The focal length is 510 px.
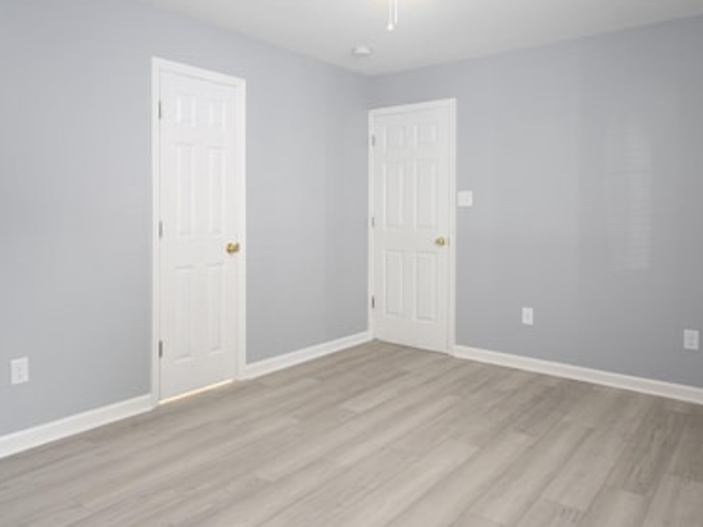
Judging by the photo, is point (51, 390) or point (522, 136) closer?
point (51, 390)

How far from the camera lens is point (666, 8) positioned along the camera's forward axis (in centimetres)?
323

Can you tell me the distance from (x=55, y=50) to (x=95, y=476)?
226 centimetres

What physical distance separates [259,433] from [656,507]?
1960 millimetres

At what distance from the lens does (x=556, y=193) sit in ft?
13.2

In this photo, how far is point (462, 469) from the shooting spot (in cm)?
267

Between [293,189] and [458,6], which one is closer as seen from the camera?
[458,6]

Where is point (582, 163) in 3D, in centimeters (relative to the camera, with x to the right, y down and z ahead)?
(175, -78, 389)

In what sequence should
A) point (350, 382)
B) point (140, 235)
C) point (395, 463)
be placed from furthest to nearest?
point (350, 382) → point (140, 235) → point (395, 463)

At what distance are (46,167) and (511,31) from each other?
3.23 m

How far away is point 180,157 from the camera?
341cm

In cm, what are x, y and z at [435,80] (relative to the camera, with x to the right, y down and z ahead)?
(76, -168, 454)

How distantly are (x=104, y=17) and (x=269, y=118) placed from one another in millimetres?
1390

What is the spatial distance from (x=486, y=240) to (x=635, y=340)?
1301 millimetres

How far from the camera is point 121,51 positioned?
119 inches

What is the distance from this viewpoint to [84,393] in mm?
3031

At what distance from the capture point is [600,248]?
3878mm

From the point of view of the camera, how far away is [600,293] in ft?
12.8

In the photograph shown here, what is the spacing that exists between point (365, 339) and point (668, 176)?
2880 millimetres

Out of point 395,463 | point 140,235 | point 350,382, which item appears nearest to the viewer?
point 395,463

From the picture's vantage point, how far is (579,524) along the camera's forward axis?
224 centimetres

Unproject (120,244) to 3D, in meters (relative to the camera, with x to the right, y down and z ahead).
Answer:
(-1.43, -0.13, 3.12)

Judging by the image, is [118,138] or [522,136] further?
[522,136]
